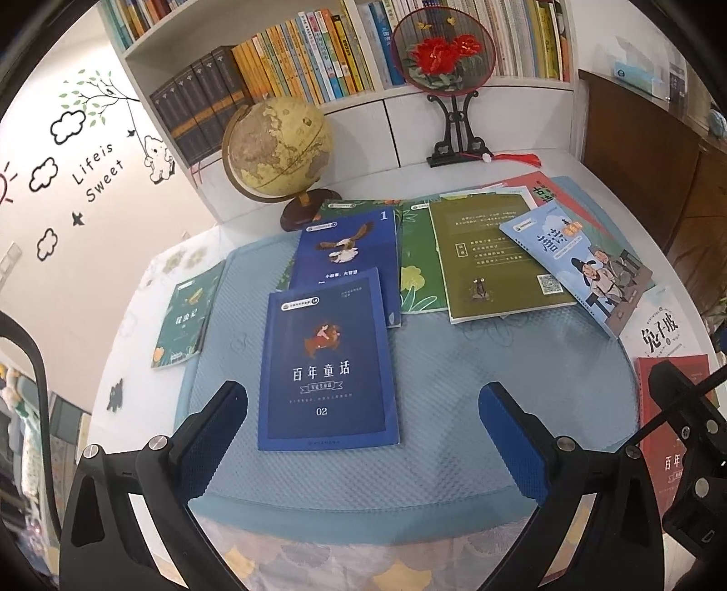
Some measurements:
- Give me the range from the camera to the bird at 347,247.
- 18 in
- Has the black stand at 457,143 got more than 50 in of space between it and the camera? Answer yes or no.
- no
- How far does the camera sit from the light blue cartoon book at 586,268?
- 12 in
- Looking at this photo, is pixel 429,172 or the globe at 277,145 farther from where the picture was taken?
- pixel 429,172
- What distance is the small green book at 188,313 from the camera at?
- 21 in
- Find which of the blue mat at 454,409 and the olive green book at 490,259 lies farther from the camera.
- the olive green book
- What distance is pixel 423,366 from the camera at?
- 13 in
